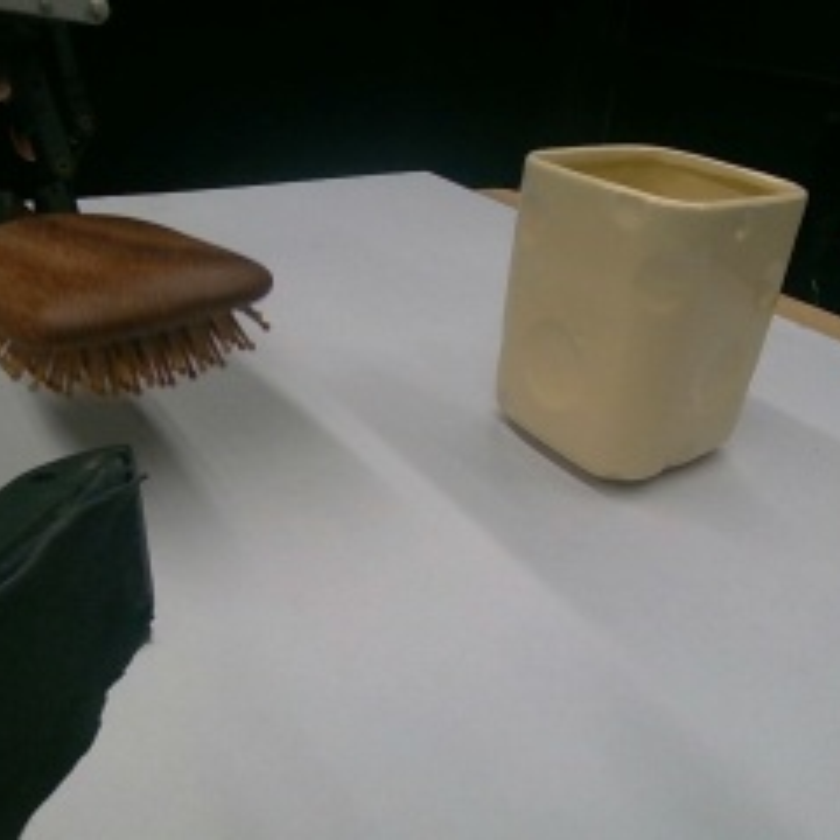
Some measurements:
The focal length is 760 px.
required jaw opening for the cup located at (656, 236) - 9.6 cm
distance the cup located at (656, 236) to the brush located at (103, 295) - 17.5 cm
